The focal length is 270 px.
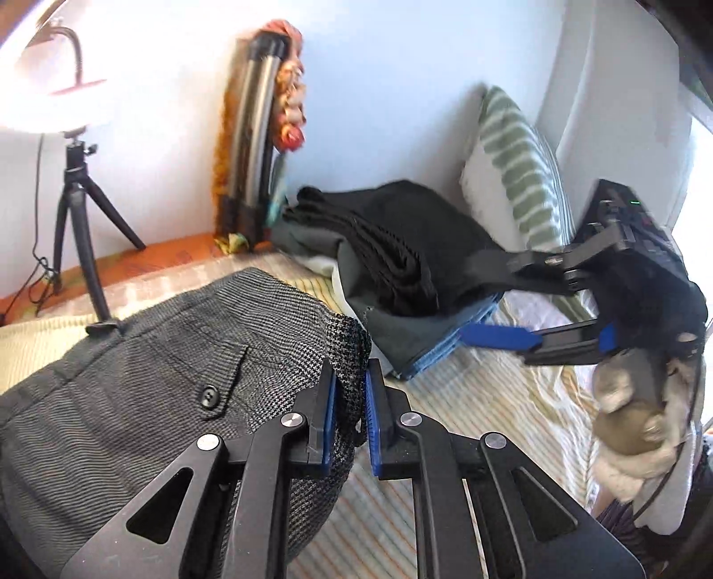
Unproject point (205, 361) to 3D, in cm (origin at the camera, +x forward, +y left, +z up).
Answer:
(18.1, 11.0, -5.0)

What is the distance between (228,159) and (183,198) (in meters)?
0.086

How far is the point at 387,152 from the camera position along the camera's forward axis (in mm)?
487

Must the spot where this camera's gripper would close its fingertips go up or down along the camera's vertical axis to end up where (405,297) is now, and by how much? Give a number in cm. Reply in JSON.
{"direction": "up", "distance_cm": 3.4}

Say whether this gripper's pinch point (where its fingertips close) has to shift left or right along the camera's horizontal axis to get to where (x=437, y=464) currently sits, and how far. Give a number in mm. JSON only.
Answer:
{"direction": "right", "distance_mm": 21}

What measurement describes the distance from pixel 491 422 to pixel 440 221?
253mm

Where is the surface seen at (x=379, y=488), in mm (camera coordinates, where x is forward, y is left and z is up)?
(170, -21, -146)

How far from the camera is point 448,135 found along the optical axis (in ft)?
1.802

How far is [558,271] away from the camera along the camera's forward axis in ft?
0.302

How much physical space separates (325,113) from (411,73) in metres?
0.200

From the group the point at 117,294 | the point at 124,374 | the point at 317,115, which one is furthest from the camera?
the point at 317,115

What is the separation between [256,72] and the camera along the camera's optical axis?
0.739 ft

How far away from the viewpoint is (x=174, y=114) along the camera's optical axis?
22.6 cm

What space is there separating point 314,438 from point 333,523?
0.139m

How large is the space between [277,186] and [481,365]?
0.335 meters

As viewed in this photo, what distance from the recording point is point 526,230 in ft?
1.797

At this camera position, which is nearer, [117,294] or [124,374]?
[124,374]

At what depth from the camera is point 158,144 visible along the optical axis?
23.9 cm

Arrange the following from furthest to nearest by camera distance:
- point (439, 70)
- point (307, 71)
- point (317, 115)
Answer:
point (439, 70)
point (317, 115)
point (307, 71)

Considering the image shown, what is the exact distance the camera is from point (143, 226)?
29.4 cm

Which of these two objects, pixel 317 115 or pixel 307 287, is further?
pixel 317 115

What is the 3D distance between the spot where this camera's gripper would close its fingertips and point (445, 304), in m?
0.145

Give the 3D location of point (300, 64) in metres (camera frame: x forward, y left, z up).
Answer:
(0.233, 0.060, 0.274)

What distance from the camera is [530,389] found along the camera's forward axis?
270 mm

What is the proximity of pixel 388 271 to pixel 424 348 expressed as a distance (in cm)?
7.3

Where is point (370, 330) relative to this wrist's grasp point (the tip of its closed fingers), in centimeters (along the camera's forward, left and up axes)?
(10.8, -1.7, 0.5)

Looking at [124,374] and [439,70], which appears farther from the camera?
[439,70]
